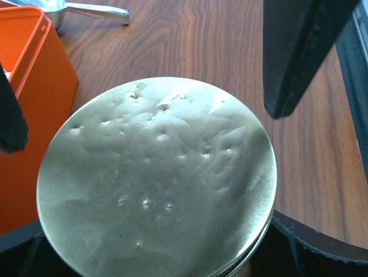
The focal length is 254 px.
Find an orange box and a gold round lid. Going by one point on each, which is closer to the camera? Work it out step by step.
Orange box: at (43, 107), depth ≈ 16.7 cm
Gold round lid: at (157, 188), depth ≈ 8.0 cm
Depths: 8.0 < 16.7
Closer to the camera: gold round lid
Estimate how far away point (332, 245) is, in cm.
7.8
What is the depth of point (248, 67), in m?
0.230
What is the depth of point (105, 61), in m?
0.247
